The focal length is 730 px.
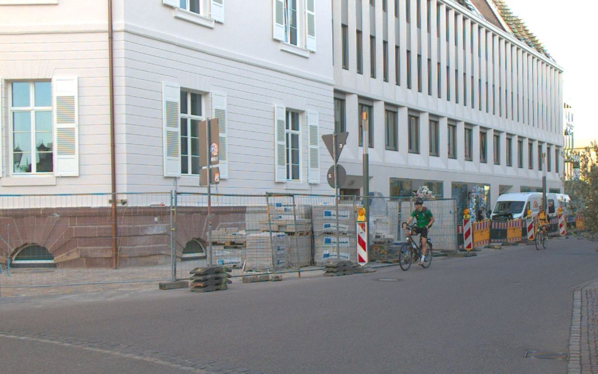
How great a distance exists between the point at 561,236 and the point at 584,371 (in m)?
32.7

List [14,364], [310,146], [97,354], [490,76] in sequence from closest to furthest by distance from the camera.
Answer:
1. [14,364]
2. [97,354]
3. [310,146]
4. [490,76]

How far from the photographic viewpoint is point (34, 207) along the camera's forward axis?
21.6 meters

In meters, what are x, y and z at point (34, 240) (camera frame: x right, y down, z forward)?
(-7.64, 1.47, 21.62)

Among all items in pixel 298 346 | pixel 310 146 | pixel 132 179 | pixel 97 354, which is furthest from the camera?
pixel 310 146

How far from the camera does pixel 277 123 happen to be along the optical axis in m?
27.1

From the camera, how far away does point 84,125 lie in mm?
21565

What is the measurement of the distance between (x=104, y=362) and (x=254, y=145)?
735 inches

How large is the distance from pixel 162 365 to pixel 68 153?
15011 mm

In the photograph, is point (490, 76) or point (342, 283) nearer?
point (342, 283)

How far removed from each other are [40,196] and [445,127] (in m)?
25.8

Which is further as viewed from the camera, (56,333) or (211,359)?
(56,333)

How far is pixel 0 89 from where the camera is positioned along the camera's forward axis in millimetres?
21701

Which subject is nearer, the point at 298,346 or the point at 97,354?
the point at 97,354

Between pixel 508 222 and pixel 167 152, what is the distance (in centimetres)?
1696

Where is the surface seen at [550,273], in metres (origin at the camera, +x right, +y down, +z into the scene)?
(6.21, 2.03, 17.67)

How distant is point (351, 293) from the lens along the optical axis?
13.9 m

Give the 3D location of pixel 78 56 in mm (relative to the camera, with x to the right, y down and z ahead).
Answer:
(-6347, -3581, 21623)

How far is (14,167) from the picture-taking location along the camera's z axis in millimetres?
22011

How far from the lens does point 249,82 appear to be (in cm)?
2608

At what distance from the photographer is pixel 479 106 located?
4620 cm

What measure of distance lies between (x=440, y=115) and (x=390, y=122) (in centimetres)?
594

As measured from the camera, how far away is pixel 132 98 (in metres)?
21.5
